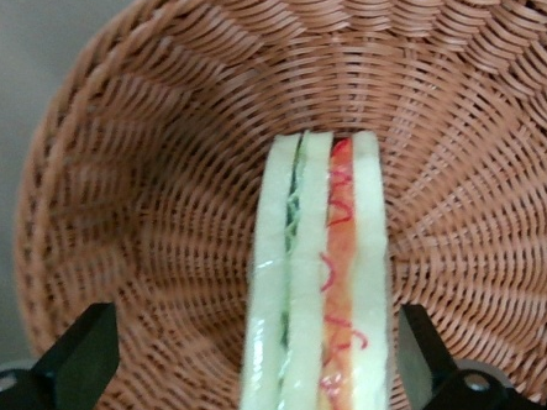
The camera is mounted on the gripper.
Q1. move needed by the fingertips to reach the basket at (146, 140), gripper frame
A1. left: 5.9cm, up: 5.0cm, forward: 7.3cm

Q2. Relative to my fingertips, how far to the side is the sandwich at (315, 300)?
A2. right: 1.9cm

Q3. how far is the sandwich at (315, 300) in front of gripper along the direction its pointing
A3. 1.0cm

